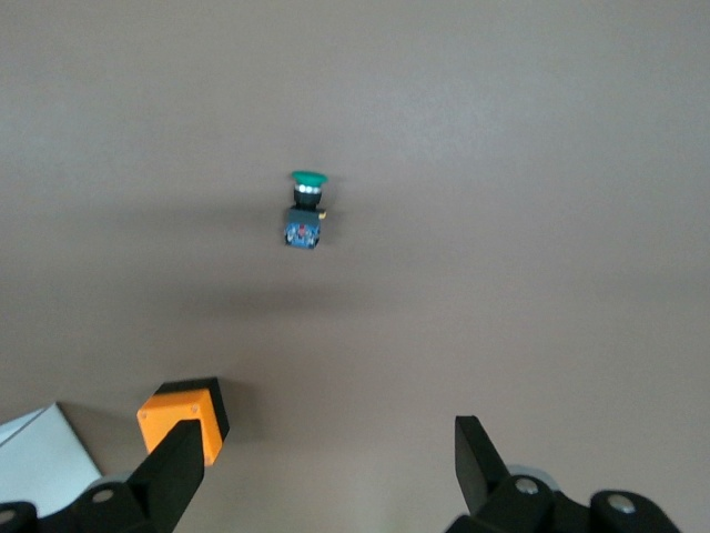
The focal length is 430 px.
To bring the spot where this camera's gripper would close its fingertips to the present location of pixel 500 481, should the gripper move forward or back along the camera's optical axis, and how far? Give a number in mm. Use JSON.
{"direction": "back", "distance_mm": 52}

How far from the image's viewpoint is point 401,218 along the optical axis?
1.560 ft

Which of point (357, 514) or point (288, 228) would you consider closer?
point (288, 228)

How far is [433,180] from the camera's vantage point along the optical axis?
46.4 centimetres

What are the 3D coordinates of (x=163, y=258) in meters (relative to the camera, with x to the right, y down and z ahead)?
(-0.222, -0.012, 0.491)

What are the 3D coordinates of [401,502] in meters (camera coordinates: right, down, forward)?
(0.059, 0.314, 0.573)

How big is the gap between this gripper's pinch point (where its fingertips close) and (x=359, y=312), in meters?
0.341

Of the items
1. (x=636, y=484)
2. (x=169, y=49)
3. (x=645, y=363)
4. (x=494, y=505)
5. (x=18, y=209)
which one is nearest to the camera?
(x=494, y=505)

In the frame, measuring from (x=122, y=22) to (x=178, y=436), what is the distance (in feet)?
1.501

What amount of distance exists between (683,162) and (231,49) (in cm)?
49.1

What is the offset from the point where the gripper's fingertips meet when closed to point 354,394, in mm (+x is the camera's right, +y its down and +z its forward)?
(7, 97, 368)

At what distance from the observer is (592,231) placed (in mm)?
476

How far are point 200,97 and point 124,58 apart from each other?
84mm

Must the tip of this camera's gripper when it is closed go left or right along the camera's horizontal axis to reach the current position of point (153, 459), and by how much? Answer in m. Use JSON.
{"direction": "left", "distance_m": 0.047}

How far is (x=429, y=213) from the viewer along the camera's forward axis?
1.554 ft

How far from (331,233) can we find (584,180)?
28.1 centimetres

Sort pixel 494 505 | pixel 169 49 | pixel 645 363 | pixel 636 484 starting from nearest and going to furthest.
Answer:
pixel 494 505 < pixel 169 49 < pixel 645 363 < pixel 636 484

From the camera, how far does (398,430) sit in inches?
21.42

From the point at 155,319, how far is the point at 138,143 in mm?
201

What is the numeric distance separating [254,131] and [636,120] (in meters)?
0.401

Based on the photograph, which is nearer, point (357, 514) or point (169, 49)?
point (169, 49)

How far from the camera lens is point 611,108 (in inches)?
17.42

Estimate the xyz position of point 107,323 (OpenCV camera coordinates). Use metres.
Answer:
(-0.301, 0.067, 0.512)

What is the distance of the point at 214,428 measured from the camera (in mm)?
501

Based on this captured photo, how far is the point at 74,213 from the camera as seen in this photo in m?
0.479

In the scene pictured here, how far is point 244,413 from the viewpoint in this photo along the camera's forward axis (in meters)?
0.541
